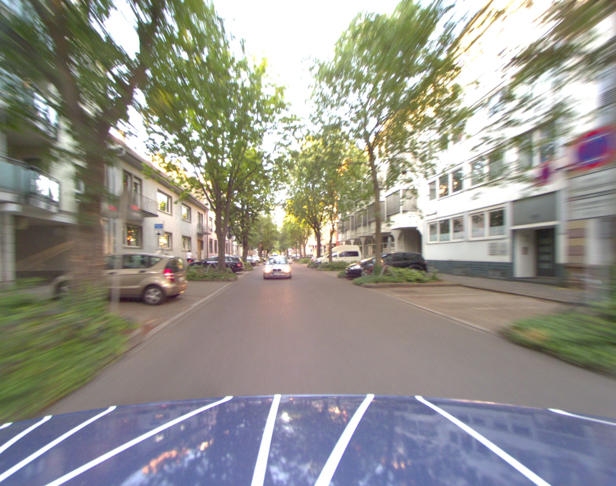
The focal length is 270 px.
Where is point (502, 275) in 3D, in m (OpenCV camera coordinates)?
(9.10, 1.60, 14.13)

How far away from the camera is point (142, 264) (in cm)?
844

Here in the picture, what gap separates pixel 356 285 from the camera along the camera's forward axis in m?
13.9

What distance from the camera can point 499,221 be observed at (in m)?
16.9

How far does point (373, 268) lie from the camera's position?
1433 centimetres

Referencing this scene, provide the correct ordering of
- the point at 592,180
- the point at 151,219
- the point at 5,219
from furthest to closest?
1. the point at 151,219
2. the point at 5,219
3. the point at 592,180

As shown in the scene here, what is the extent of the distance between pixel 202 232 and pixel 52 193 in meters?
21.6

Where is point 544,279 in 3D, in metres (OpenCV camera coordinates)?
(10.38, 1.66, 13.43)

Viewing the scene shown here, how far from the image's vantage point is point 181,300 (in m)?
9.36

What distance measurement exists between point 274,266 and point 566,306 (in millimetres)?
12627

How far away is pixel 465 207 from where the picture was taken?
16816 mm

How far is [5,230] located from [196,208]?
74.9 ft

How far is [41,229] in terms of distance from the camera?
12995 mm

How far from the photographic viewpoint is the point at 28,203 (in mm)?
8299

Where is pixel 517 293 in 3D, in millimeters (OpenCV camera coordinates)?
(7672, 1920, 11065)

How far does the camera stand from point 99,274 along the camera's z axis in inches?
164

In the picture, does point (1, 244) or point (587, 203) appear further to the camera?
point (1, 244)

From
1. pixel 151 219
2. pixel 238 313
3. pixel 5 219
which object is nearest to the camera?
pixel 238 313

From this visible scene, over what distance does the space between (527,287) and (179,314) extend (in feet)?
45.2

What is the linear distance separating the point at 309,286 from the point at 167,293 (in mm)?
7454

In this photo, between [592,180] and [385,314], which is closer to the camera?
[592,180]

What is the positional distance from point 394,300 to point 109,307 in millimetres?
8732

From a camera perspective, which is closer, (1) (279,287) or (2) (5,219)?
(2) (5,219)
